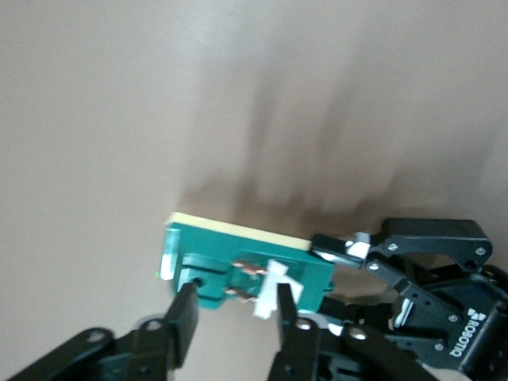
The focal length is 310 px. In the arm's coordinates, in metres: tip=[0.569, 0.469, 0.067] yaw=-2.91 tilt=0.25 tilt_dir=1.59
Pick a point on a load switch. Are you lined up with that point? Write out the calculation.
Load switch: pixel (238, 266)
Spot straight below the gripper: (241, 263)
Offset right in the image ≈ -0.002 m
Offset up in the image ≈ -0.001 m
Image right, in the arm's axes = (cos(yaw), sin(yaw)) = (cos(-2.91), sin(-2.91)) = (-0.973, -0.230)
Image up, in the arm's axes = (-sin(yaw), cos(yaw)) = (0.230, -0.973)
Move = offset right · image right + offset up · image up = -0.002 · (-0.973, -0.230) + (-0.001) · (0.230, -0.973) = (0.002, 0.001) m
Target = tip + move = (0.569, 0.469) + (0.002, 0.001) = (0.571, 0.470) m
Distance to move = √(0.002² + 0.001²) = 0.002 m
Lined up (within 0.02 m)? 0.002 < 0.02, so yes
